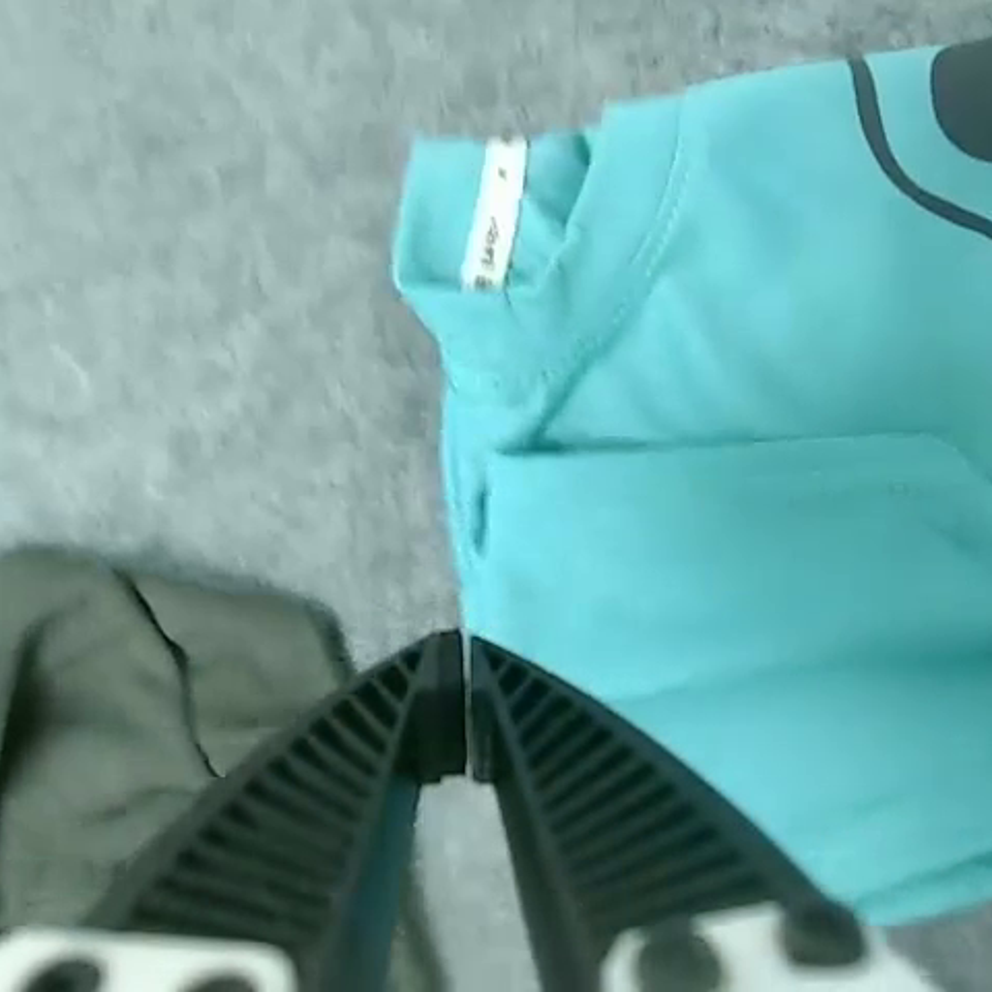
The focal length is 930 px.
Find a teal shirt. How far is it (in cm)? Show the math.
Pixel: (815, 397)
Edge pixels: (777, 70), (920, 916)
Size in pixels = sqrt((920 - 777)**2 + (916 - 70)**2) = 858 px
True size ~ 20.1 cm
Depth = focal length * true size / size in pixels = 930 * 20.1 / 858 = 21.8 cm
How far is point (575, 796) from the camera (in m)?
0.10
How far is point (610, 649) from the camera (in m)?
0.22
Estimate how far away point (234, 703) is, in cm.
24.0
